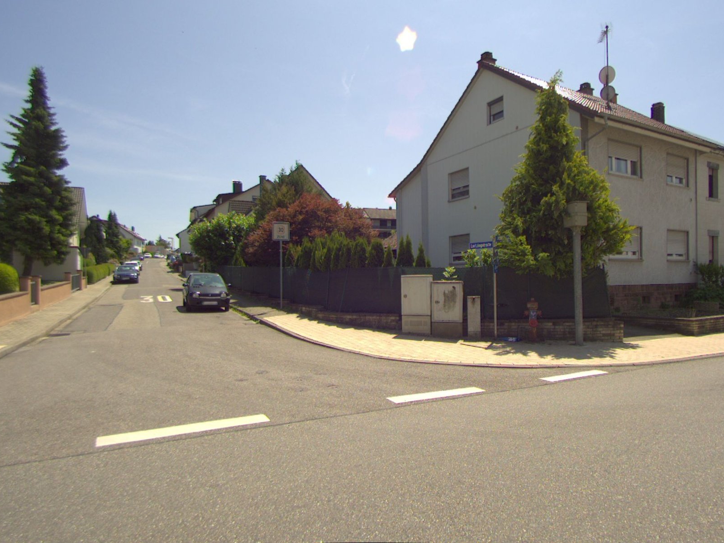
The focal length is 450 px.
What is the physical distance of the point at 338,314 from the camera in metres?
12.8

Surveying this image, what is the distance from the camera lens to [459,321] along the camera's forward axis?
11154 millimetres

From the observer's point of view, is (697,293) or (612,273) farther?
(697,293)

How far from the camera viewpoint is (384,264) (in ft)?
41.2

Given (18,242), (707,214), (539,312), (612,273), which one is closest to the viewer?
(539,312)

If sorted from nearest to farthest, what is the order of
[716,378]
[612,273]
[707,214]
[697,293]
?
[716,378], [612,273], [697,293], [707,214]

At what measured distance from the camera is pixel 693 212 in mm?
19479

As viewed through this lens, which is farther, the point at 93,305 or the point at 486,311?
the point at 93,305

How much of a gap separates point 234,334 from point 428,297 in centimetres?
489

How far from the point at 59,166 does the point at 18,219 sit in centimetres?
533

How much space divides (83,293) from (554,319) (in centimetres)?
2386

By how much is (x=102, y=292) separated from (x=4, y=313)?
14259 mm

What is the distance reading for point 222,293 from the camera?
17.6 meters

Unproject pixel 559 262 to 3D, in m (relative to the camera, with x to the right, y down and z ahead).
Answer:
(4.83, -0.22, 10.72)

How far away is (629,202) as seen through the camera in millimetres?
17015

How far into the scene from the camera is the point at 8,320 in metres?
12.9

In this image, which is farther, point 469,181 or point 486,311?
point 469,181

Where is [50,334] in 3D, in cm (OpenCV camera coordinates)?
(-798, 155, 1169)

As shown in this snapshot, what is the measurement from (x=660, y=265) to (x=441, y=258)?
931 cm

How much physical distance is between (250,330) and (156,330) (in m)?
2.28

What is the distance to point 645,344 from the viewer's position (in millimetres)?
10149

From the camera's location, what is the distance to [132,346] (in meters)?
9.15

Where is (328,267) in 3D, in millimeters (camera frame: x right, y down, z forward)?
(-1040, -128, 13948)
